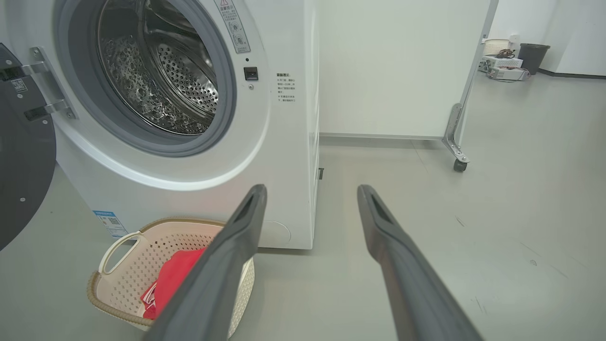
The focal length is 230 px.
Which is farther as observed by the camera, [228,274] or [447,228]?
[447,228]

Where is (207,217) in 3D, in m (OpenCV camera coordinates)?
(-0.217, 0.110, 0.541)

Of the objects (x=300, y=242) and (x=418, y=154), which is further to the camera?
(x=418, y=154)

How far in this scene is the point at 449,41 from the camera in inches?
30.88

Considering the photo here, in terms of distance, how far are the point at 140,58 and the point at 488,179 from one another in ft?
4.02

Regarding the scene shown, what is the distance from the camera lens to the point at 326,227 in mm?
685

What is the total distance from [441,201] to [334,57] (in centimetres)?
63.8

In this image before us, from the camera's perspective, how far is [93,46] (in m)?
0.41

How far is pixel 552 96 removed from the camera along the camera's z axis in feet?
5.42

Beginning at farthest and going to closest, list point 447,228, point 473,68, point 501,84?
point 501,84 → point 473,68 → point 447,228

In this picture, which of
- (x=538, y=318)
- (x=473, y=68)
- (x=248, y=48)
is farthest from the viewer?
(x=473, y=68)

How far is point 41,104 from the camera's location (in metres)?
0.38

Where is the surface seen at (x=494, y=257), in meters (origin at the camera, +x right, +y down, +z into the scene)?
(0.498, 0.226, 0.583)

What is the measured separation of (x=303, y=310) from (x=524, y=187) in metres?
0.89

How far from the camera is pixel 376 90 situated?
91.9cm

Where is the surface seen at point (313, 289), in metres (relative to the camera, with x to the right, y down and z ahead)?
(0.027, 0.272, 0.528)

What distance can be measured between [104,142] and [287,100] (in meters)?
0.40

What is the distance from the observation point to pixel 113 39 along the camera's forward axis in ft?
1.62

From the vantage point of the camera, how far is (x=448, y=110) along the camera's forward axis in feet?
3.04

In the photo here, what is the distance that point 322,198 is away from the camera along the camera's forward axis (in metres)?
0.80

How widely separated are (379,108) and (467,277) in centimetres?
66.5

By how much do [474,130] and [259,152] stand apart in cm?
127.6
